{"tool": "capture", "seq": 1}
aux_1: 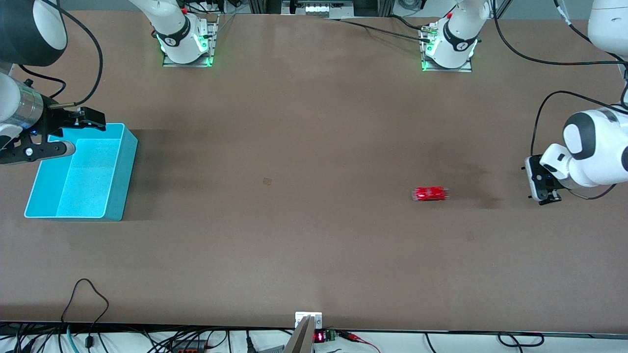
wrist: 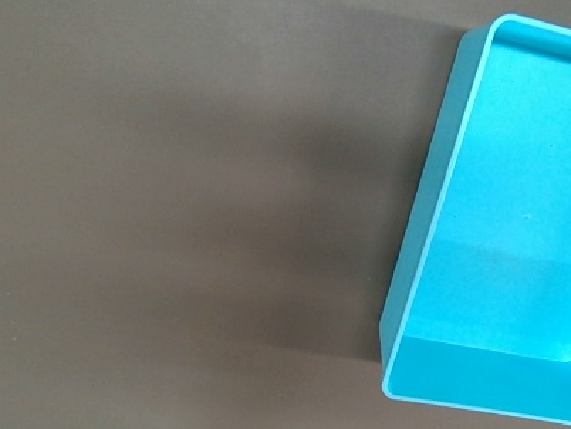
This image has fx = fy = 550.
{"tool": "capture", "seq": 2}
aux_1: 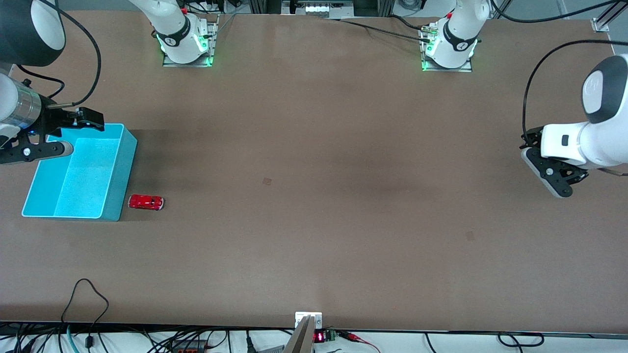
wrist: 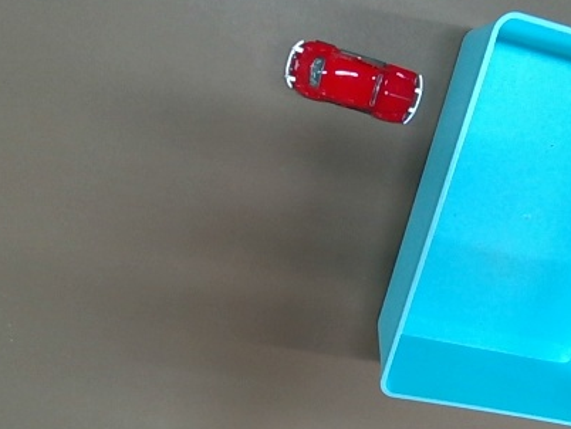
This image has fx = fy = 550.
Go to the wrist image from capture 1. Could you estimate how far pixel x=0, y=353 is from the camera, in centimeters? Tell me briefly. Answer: About 58cm.
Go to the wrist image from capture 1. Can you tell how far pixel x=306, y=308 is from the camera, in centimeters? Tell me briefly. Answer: Somewhere near 55cm.
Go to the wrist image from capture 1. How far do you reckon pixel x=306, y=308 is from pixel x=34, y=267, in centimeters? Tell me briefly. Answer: Approximately 27cm.
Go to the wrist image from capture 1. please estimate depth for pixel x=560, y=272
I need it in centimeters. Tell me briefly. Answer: Roughly 53cm.
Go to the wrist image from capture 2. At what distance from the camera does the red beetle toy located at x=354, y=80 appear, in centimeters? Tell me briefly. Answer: I'd estimate 45cm.
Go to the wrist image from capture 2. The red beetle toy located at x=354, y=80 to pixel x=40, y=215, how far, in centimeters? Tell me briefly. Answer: About 31cm.
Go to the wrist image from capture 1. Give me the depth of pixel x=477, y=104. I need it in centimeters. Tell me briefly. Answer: Maybe 49cm.
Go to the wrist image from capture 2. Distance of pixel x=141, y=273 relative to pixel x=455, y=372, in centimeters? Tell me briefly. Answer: They're about 32cm apart.
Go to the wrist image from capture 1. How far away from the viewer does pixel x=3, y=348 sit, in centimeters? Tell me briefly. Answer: 58cm from the camera.
